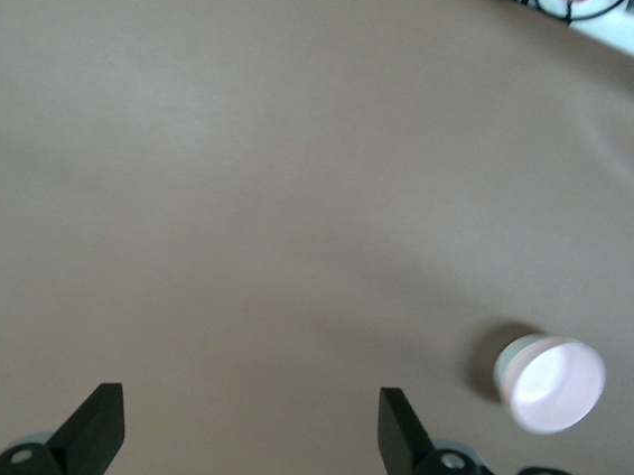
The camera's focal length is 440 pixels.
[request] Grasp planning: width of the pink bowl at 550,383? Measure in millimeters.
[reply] Something like 132 millimeters.
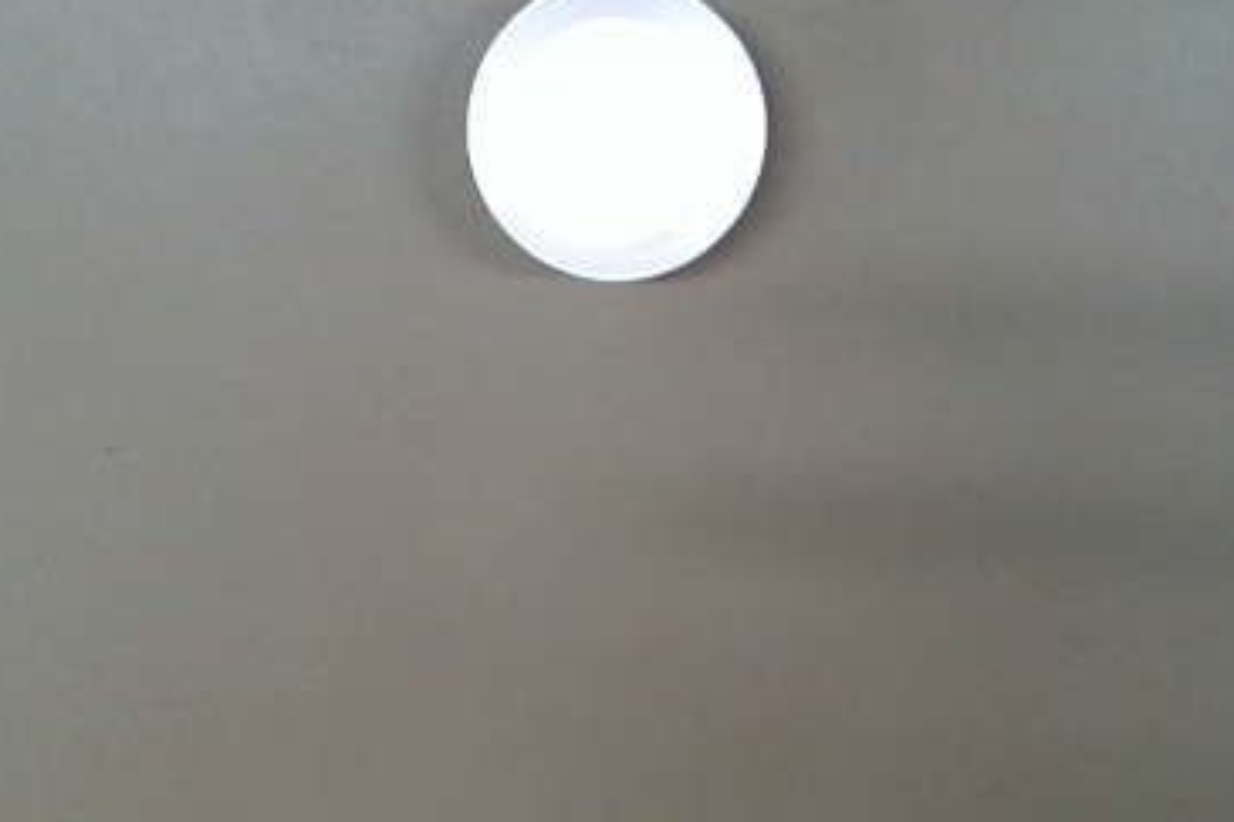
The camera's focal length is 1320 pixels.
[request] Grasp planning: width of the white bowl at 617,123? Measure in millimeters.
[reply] Something like 124 millimeters.
